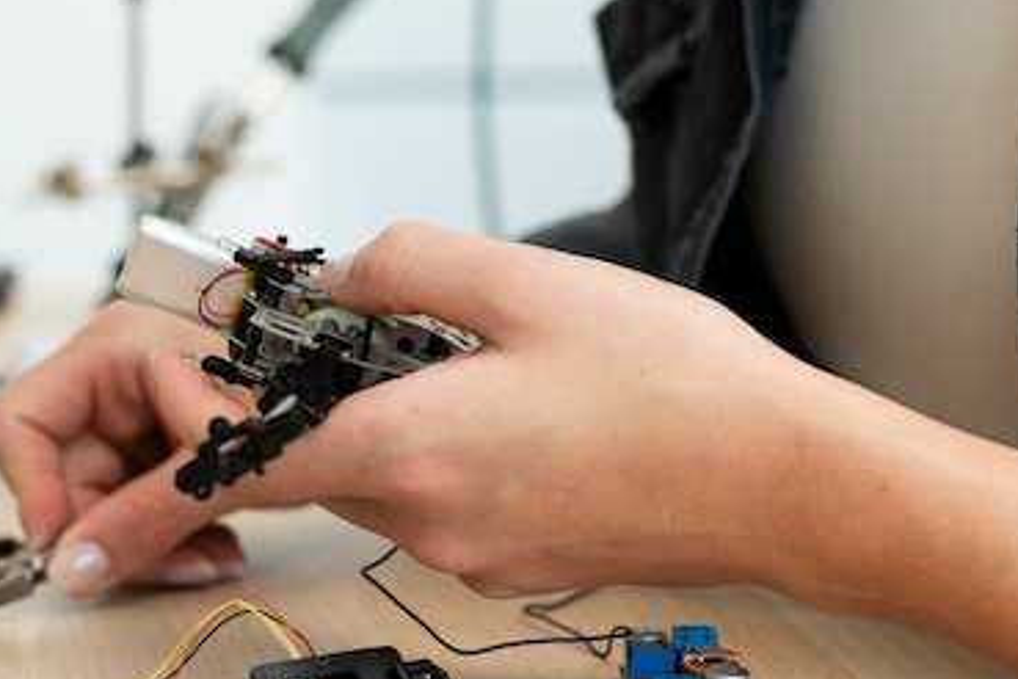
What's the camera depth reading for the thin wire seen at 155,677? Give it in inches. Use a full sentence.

The thin wire seen at 155,677 has a depth from the camera of 23.0in.

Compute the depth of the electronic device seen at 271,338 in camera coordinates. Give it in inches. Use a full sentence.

The camera sees the electronic device seen at 271,338 at a depth of 22.4in.

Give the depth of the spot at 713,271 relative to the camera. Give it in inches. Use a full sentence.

The camera sees the spot at 713,271 at a depth of 29.5in.

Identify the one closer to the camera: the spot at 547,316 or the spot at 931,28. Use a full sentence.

Of the spot at 931,28 and the spot at 547,316, the one nearer the lens is the spot at 547,316.

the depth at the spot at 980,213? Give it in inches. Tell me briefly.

The camera is separated from the spot at 980,213 by 26.3in.

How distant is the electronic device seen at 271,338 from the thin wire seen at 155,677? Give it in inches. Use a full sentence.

The 3D distance between the thin wire seen at 155,677 and the electronic device seen at 271,338 comes to 3.3in.

